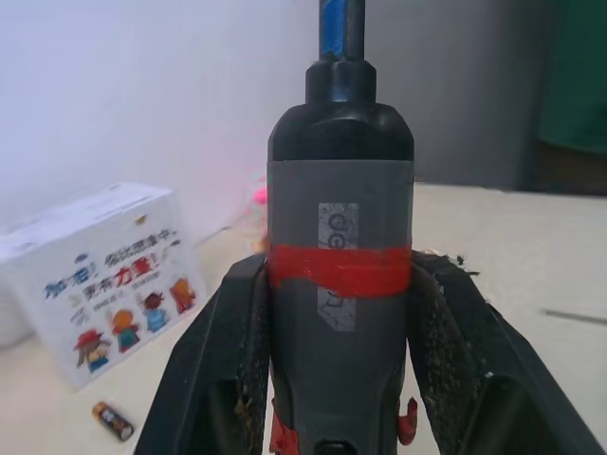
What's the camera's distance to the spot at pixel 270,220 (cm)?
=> ~8.3 centimeters.
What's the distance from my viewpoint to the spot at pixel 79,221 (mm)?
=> ~370 millimeters.
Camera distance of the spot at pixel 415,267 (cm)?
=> ~8.4 centimeters.
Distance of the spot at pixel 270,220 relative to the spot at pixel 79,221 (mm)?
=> ~358 millimeters.
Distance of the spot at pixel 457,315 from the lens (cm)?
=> ~6.6 centimeters.
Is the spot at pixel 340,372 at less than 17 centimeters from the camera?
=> Yes.
